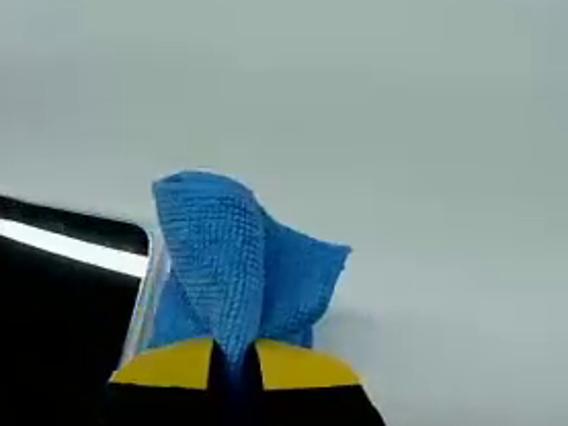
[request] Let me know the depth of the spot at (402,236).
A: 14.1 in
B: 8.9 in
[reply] B
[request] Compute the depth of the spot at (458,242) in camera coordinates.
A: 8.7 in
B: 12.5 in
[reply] A
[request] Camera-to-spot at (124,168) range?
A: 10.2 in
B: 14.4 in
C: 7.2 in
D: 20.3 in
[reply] A
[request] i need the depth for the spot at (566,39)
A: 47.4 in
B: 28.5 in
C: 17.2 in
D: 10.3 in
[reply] D
